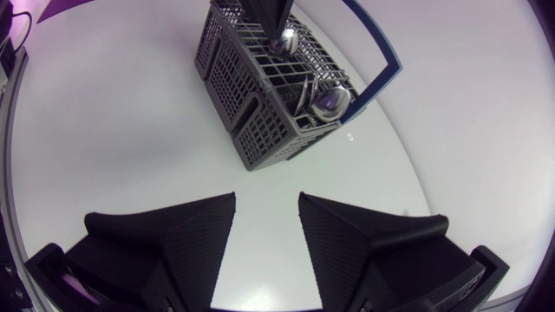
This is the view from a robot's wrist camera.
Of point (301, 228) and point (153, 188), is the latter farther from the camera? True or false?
false
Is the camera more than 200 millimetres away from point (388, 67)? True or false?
false
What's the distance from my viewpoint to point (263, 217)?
approx. 243 millimetres
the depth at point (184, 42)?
approx. 304 millimetres
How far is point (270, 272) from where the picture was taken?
approx. 214 millimetres
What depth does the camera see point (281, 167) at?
approx. 288 millimetres
